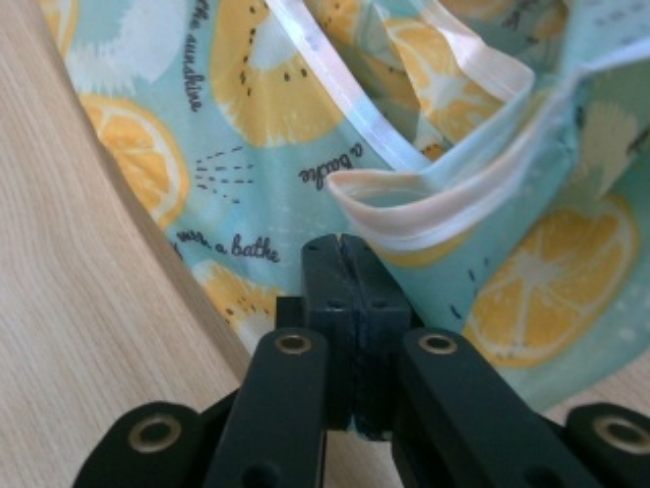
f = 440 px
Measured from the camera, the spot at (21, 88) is 14.8 centimetres away.
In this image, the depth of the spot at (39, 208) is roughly 13.2 centimetres.
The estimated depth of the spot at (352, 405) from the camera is 8.2 centimetres.
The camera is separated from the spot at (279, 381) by 6.2 centimetres.
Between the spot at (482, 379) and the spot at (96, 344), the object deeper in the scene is the spot at (96, 344).
